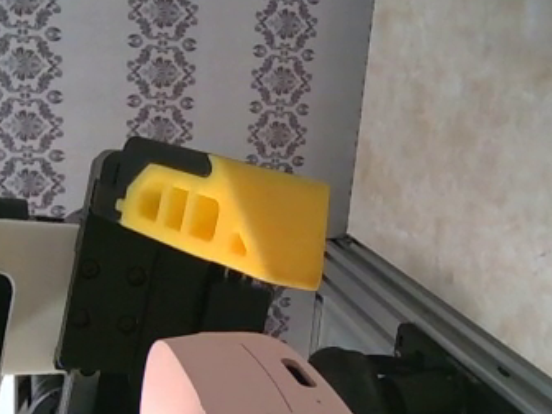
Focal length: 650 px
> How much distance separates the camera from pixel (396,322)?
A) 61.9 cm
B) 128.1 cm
A
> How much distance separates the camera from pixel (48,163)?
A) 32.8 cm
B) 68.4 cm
B
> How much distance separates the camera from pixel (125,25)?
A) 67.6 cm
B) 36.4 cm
A
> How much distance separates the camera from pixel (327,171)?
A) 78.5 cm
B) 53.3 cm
A
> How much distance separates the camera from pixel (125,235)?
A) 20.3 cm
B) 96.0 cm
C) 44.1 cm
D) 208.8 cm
A
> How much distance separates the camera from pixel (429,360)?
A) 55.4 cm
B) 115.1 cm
A
